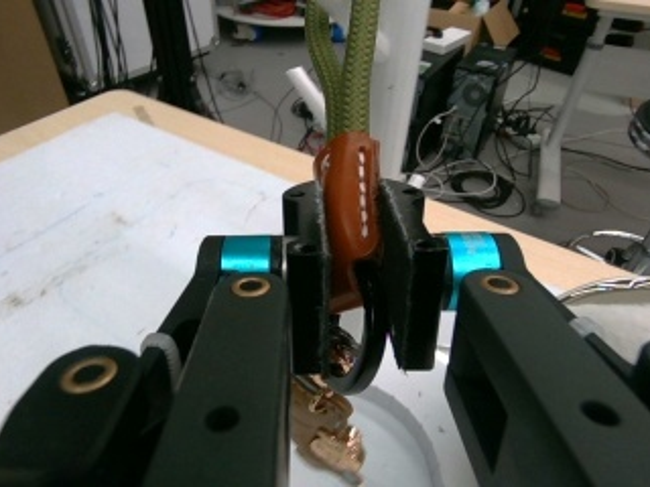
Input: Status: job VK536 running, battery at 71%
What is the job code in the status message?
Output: VK536
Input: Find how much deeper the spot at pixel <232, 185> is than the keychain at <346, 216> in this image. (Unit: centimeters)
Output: approximately 30.6 cm
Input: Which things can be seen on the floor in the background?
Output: Cables, a computer tower and a cardboard box
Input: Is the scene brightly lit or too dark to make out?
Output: Brightly lit
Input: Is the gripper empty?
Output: No, it is holding something
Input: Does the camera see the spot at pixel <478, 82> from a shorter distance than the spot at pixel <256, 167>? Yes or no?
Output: no
